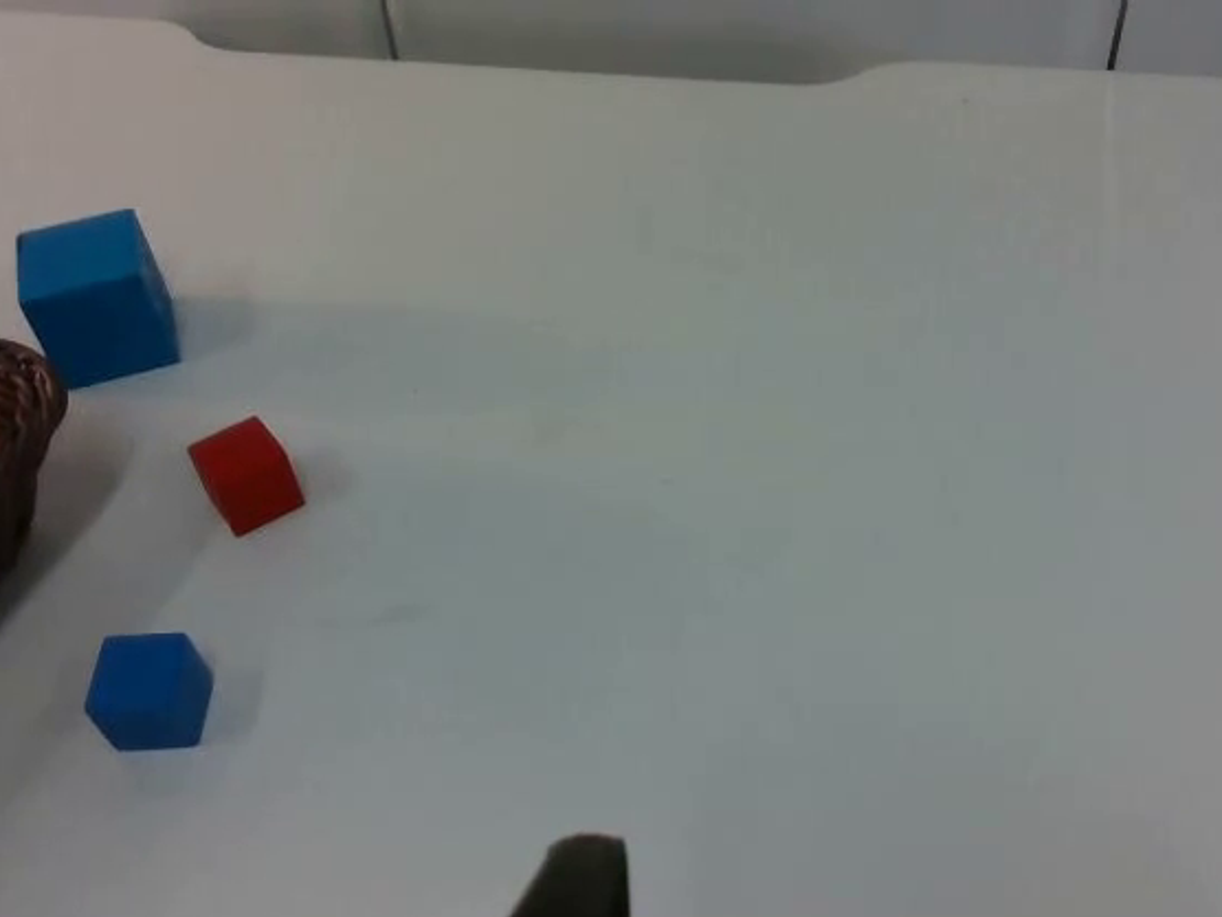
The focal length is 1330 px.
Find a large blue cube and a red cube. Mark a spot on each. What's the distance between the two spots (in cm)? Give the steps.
Large blue cube: at (97, 297), depth ≈ 55.4 cm
Red cube: at (247, 473), depth ≈ 50.8 cm
Offset across the image ≈ 10.6 cm
Depth offset = 55.4 − 50.8 = 4.6 cm
Distance = √(offset across the image² + depth offset²) = √(10.6² + 4.6²) = 11.6 cm
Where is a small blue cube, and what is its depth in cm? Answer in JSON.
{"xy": [150, 691], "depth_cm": 44.4}
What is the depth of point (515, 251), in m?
0.634
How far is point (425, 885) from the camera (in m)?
0.422
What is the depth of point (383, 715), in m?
0.465
